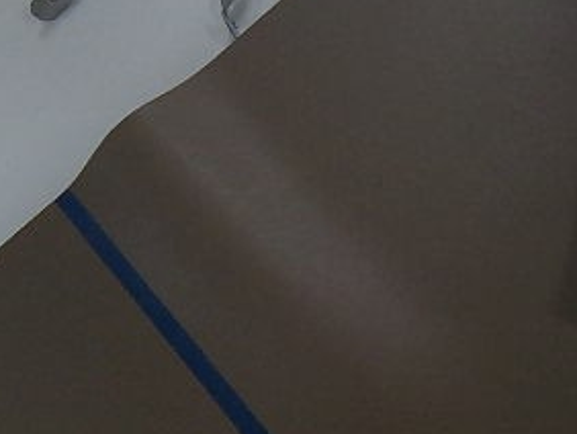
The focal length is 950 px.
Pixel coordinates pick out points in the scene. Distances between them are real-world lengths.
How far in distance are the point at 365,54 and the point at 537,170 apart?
0.106 meters

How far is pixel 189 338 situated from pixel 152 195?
0.078m

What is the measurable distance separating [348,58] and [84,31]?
0.256 metres

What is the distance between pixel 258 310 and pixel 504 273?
11.4 centimetres

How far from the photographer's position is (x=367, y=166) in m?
0.455

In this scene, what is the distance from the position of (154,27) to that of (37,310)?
246 mm

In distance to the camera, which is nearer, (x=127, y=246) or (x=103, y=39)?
(x=127, y=246)

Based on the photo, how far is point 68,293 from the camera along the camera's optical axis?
0.476 metres

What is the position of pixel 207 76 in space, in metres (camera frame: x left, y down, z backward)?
(0.041, -0.071, -0.498)

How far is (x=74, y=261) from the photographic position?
1.580 ft

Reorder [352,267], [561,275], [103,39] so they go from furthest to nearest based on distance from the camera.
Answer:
[103,39]
[352,267]
[561,275]

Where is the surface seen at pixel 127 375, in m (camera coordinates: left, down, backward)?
(0.076, 0.075, -0.451)

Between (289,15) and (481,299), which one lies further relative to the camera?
(289,15)

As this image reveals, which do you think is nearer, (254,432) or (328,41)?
(254,432)

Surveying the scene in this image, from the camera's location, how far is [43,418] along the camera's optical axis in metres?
0.455

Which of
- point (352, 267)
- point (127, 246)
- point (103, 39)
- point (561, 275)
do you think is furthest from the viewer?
point (103, 39)

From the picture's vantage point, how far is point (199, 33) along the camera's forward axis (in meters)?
0.640

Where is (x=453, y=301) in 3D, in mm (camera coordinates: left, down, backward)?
(-73, 38, -419)

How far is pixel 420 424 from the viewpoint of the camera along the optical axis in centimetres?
40.3

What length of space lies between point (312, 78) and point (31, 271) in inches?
6.69

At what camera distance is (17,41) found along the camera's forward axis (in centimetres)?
68.2

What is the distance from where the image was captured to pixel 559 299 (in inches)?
15.99

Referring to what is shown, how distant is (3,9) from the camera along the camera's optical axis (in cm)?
69.7
